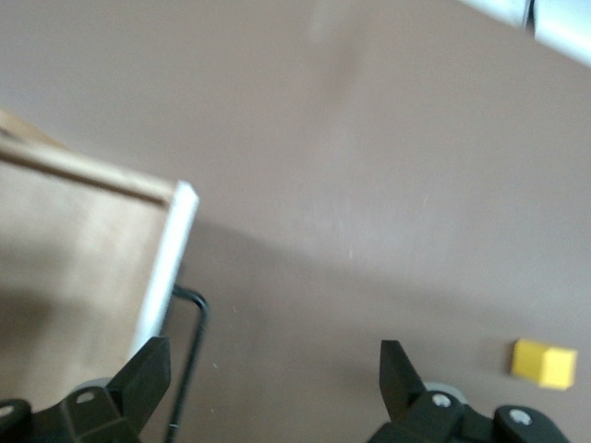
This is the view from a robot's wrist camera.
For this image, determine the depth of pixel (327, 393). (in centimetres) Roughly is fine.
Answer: 45cm.
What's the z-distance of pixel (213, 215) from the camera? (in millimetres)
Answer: 423mm.
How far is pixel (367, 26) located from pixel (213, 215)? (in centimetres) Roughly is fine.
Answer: 33cm.
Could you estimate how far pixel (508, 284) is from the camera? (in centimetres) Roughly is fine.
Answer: 52cm.
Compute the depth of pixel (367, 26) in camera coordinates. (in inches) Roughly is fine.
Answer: 19in.
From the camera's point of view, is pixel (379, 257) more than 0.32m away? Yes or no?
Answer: Yes.
